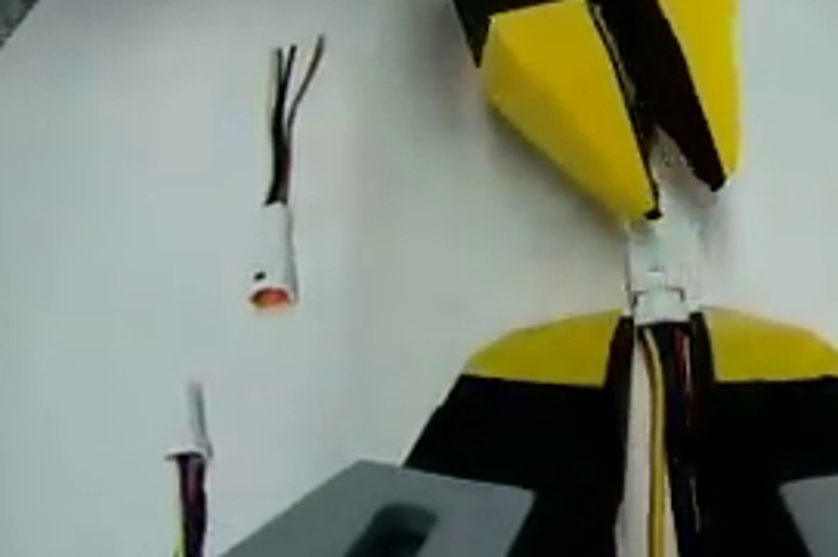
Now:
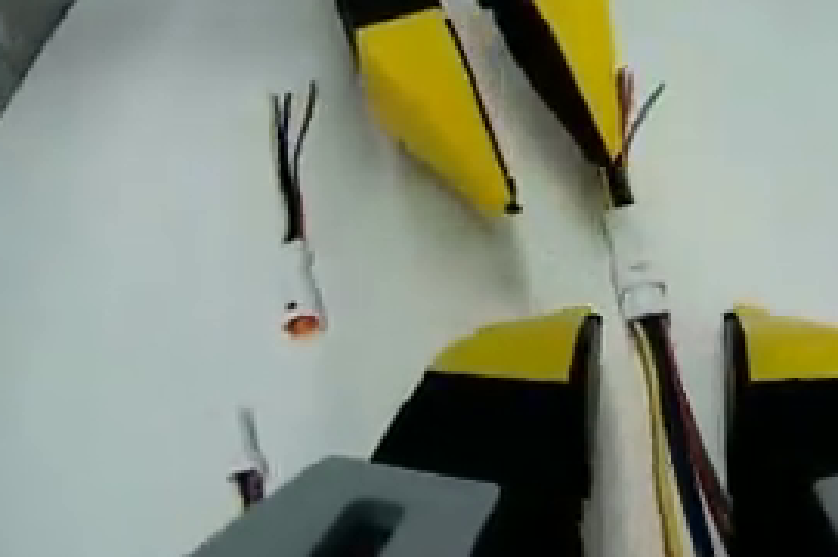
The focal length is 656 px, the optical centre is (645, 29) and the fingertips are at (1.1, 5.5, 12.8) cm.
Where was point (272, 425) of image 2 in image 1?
[223, 404]
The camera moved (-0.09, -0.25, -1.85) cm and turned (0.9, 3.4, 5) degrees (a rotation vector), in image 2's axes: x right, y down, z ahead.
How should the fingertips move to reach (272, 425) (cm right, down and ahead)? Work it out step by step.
In image 1: (223, 404)
Lens distortion: too large to triangulate
Estimated depth ~ 11.2 cm
Right of the camera ~ -8.6 cm
Down from the camera ~ 9.1 cm
Offset = (right, down, depth) - fingertips = (-8.6, 9.1, 11.2) - (1.1, 5.5, 12.8) = (-9.7, 3.6, -1.6) cm
Between the fingers? no
